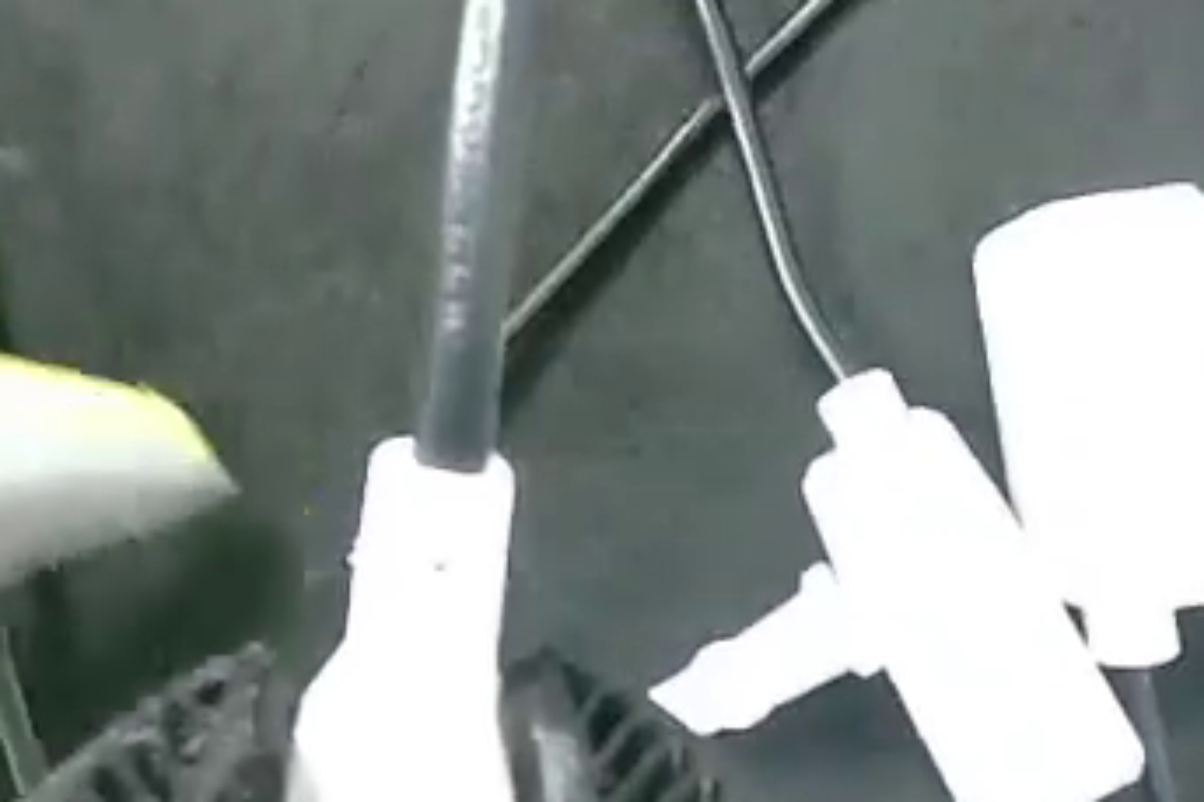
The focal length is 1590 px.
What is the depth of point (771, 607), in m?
0.214
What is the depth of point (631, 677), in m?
0.216
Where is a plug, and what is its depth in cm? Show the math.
Pixel: (929, 593)
Opposite edges: (817, 567), (1138, 753)
Apparent size = √((1138 − 817)² + (753 − 567)²) = 371 px
Physical size ≈ 4.2 cm
Depth = focal length × physical size ÷ apparent size = 1590 × 4.2 ÷ 371 = 18.0 cm
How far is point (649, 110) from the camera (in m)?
0.219
